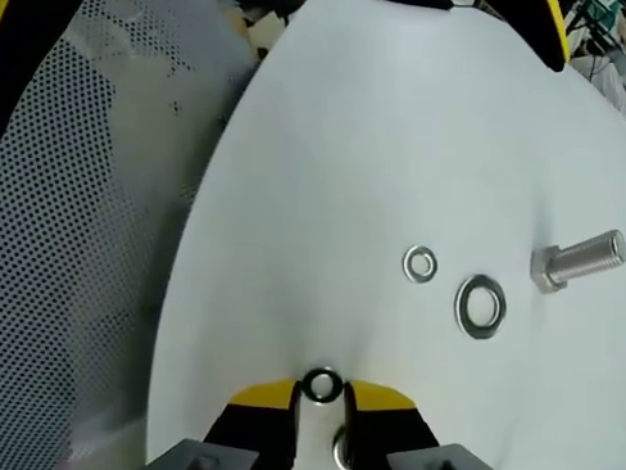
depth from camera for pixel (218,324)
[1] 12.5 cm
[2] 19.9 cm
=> 1
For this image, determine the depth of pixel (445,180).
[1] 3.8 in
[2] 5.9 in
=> 2
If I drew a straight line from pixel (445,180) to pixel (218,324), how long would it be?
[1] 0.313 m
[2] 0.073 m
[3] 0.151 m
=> 3
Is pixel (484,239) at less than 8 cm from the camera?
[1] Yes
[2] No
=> 2
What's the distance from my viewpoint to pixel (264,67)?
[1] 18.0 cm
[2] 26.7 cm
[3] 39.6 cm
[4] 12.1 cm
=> 1
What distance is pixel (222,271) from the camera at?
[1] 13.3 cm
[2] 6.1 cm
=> 1
